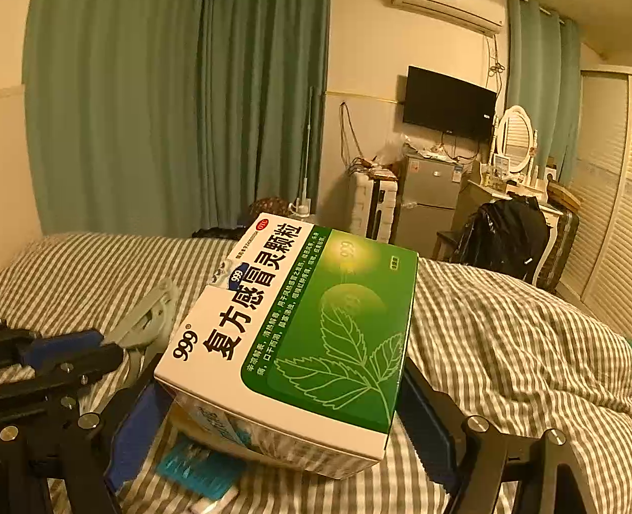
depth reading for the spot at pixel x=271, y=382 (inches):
3.4
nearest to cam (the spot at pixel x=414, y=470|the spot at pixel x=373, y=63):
spot at pixel x=414, y=470
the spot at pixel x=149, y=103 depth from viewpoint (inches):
52.3
